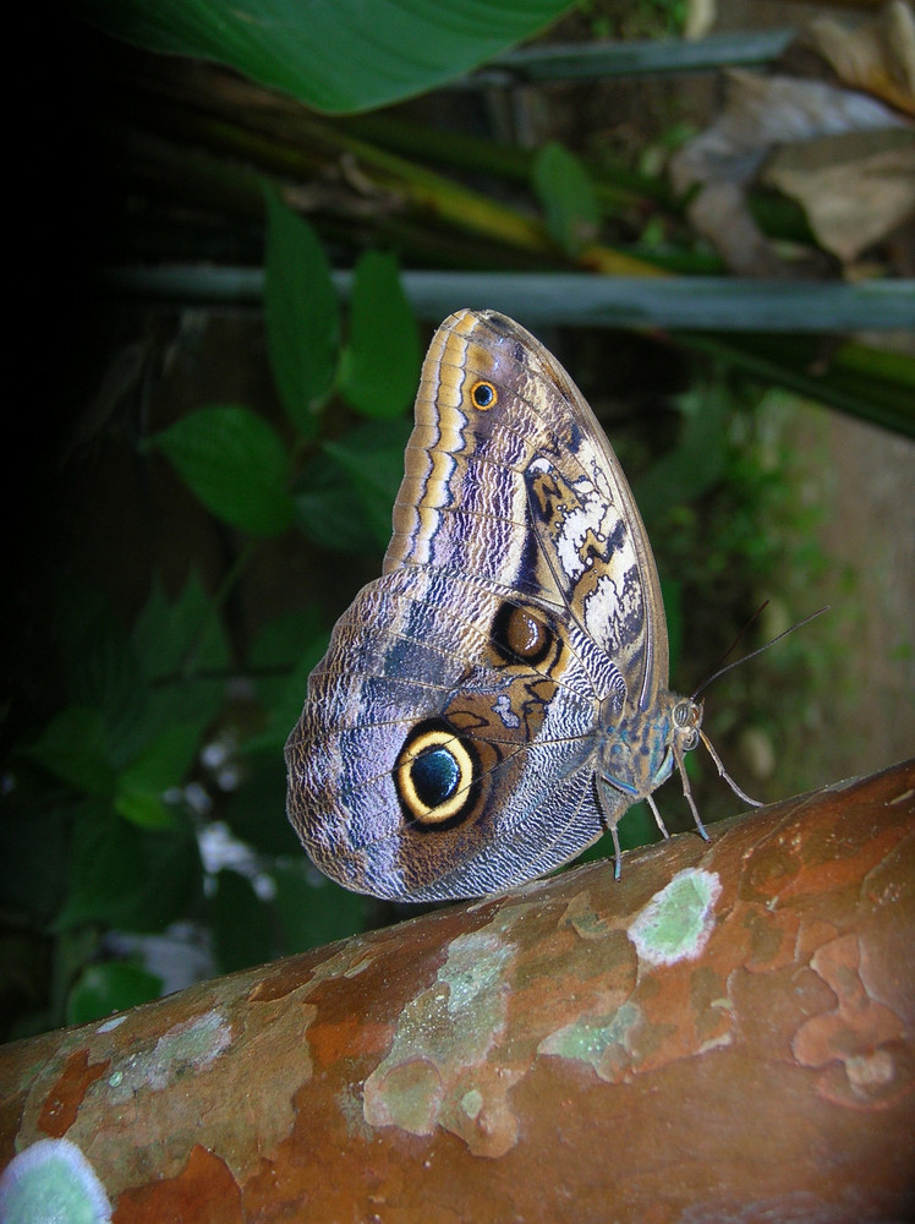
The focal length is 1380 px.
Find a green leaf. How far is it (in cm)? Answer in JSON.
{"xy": [299, 313], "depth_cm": 29.5}
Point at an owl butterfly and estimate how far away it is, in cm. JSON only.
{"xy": [492, 648], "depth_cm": 23.8}
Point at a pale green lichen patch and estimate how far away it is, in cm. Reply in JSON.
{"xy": [451, 1052], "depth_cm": 17.5}
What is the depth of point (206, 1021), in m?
0.189
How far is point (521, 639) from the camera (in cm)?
23.9
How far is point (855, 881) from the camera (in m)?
0.165
